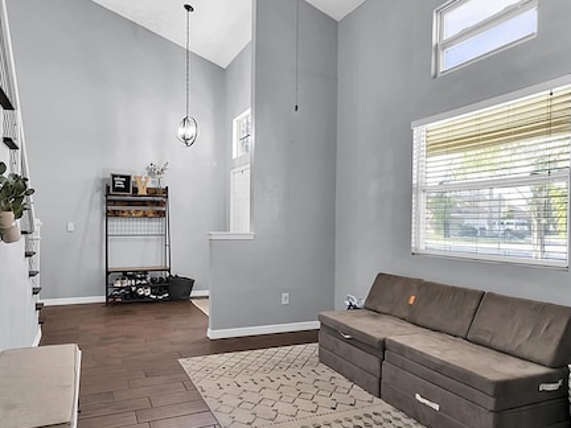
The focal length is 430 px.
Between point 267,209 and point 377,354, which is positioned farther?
point 267,209

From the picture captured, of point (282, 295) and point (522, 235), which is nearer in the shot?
point (522, 235)

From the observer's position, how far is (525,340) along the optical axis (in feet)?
8.90

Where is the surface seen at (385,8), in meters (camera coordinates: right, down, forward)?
(0.98, -2.04, 4.43)

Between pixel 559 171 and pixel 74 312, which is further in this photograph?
pixel 74 312

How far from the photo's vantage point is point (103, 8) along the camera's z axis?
20.9ft

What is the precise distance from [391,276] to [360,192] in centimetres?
108

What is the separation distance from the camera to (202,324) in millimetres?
5157

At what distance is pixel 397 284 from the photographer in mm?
3914

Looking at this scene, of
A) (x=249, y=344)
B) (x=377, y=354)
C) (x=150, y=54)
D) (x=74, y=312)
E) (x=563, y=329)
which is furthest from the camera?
(x=150, y=54)

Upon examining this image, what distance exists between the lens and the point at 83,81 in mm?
6237

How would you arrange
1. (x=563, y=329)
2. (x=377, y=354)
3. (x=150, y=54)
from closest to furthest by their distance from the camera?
(x=563, y=329), (x=377, y=354), (x=150, y=54)

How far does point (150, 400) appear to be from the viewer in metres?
2.92

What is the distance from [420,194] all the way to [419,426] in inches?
79.8

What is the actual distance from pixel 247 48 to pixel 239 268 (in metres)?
3.60

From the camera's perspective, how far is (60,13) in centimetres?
607

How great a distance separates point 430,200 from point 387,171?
57 cm

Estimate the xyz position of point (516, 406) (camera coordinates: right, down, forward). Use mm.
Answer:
(1205, 1014, 2326)

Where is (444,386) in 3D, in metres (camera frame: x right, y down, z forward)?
(0.92, 1.01, 2.55)

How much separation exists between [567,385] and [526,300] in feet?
1.92

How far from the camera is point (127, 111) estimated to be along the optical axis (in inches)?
258

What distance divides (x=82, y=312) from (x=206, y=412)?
11.8ft

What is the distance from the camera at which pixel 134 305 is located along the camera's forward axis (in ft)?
20.1
